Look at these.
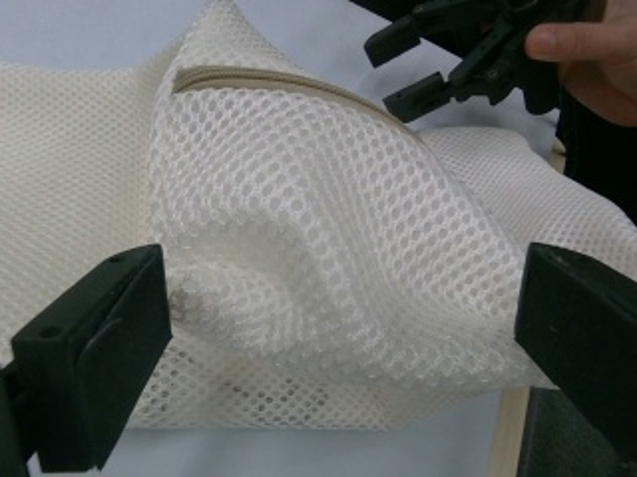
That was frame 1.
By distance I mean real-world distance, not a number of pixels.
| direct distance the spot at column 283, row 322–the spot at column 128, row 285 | 6 centimeters |
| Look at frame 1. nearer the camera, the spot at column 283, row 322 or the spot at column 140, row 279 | the spot at column 140, row 279 |
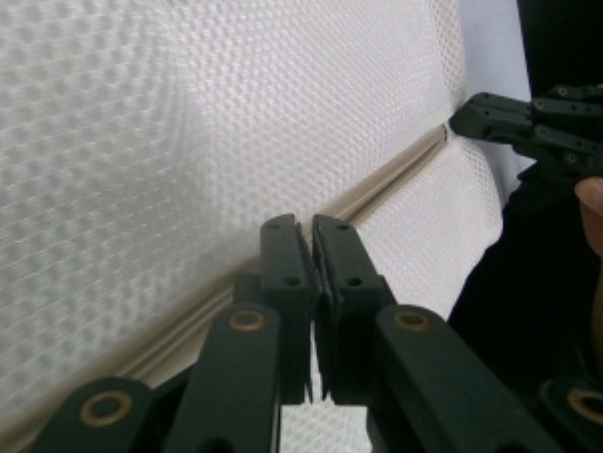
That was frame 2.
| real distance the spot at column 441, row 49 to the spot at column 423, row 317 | 23 centimeters |
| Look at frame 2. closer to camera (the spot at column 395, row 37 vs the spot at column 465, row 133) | the spot at column 395, row 37 |
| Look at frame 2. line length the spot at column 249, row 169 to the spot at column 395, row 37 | 13 centimeters |
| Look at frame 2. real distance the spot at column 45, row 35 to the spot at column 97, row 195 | 4 centimeters |
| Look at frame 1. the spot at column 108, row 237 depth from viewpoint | 21 centimeters |
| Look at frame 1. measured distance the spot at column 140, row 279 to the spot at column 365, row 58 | 35 centimeters |
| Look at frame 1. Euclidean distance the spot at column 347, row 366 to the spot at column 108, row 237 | 14 centimeters |
